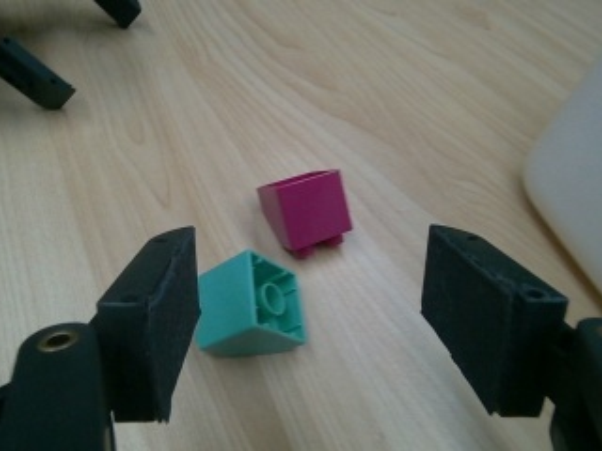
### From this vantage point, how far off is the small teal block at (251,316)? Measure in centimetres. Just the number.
14.1

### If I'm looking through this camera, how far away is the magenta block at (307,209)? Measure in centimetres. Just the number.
17.9

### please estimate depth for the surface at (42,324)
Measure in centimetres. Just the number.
15.9

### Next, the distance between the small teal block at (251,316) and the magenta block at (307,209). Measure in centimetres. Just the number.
5.8

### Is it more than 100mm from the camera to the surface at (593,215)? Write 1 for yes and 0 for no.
1

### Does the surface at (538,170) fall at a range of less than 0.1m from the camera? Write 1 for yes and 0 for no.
0

